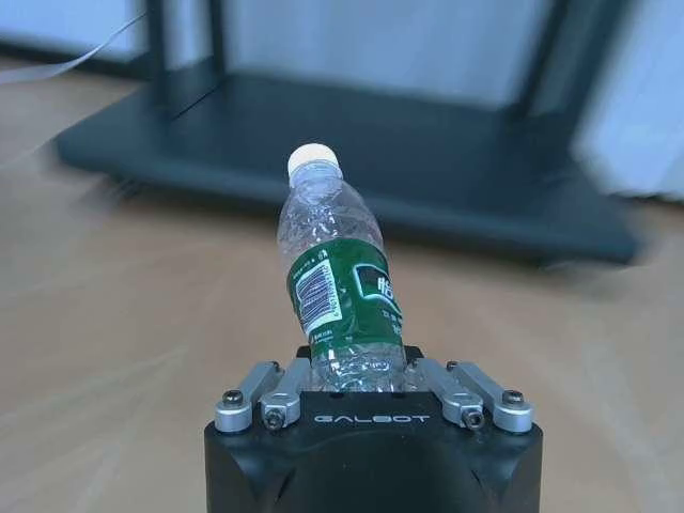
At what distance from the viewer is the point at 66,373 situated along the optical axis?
331mm

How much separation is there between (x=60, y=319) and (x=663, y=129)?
0.911 m

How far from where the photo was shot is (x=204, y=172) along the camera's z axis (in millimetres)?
440

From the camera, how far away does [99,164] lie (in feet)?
1.465

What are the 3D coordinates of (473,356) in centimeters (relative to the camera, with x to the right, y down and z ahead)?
(12.7, 9.0, 38.9)

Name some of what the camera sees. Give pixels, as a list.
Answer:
- bottle (337,282)

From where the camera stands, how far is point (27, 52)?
951mm

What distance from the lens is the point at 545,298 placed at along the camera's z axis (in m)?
0.467

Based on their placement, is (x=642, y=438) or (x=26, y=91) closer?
(x=642, y=438)

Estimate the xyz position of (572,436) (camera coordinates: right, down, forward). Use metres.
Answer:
(0.189, 0.142, 0.333)

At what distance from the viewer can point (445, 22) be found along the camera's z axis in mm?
738

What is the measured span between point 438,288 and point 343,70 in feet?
1.728

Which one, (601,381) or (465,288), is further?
(465,288)

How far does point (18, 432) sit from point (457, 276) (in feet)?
1.382

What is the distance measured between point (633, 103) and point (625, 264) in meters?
0.440

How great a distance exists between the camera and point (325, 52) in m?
0.788

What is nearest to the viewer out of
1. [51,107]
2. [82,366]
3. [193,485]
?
[193,485]

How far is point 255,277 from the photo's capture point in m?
0.448
